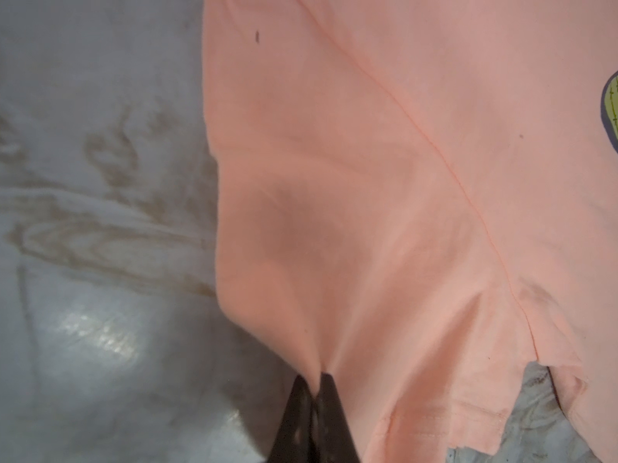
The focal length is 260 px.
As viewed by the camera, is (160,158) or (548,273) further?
(548,273)

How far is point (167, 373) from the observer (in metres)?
0.093

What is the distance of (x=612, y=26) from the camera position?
0.557 feet

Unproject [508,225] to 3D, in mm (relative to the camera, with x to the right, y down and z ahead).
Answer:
(116, -3, 146)

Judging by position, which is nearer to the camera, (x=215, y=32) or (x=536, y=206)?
(x=215, y=32)

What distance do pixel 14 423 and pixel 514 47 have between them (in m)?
0.255

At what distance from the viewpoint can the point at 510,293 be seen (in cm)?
14.8

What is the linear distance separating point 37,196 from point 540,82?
234 millimetres

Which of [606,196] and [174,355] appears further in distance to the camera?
[606,196]

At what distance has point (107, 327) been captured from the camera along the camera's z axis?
3.41 inches

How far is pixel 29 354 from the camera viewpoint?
8.0 cm

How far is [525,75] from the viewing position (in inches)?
5.65

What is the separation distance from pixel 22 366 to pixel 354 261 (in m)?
0.114

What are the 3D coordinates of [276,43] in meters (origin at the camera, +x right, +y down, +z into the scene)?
(-0.011, -0.064, 0.098)

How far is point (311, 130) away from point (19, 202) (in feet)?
0.304

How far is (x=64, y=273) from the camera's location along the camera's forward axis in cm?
8.2

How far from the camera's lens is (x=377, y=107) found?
114 millimetres
